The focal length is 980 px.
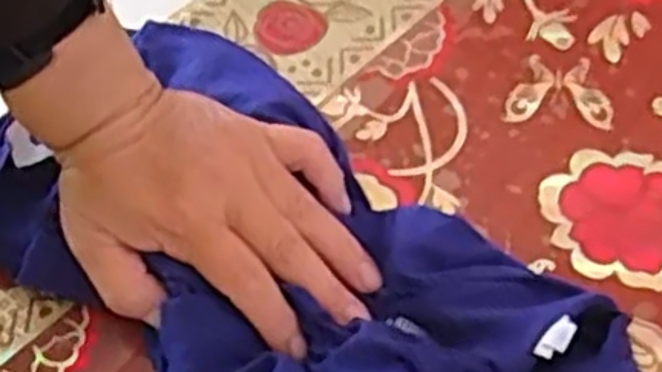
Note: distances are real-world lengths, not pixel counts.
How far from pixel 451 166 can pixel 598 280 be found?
0.292ft

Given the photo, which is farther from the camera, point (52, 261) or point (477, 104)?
point (477, 104)

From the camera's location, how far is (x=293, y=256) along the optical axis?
41.7 cm

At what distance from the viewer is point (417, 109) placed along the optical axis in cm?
50.2

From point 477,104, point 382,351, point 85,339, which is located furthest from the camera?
point 477,104

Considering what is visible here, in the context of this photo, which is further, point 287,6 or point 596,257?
point 287,6

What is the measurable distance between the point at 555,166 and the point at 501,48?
0.080 m

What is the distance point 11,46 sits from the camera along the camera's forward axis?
0.387m

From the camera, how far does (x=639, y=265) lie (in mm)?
449

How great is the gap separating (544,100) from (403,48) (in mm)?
79

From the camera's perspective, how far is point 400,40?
1.733ft

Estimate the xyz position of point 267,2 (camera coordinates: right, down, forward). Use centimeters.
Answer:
(-3.5, -10.2, 54.7)

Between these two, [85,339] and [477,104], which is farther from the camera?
[477,104]

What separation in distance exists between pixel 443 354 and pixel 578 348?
2.30 inches

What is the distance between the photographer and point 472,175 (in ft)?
1.565

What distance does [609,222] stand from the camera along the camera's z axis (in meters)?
0.459

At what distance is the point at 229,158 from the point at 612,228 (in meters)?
0.180

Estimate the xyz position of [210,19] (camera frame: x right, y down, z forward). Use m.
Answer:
(-0.066, -0.091, 0.539)

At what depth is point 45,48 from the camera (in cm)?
39.3

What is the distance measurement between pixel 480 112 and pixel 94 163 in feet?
0.647

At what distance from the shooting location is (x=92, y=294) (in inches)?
16.68

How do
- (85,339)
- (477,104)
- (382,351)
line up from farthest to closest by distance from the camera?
(477,104) → (85,339) → (382,351)

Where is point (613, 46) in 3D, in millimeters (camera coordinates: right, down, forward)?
(149, -73, 523)
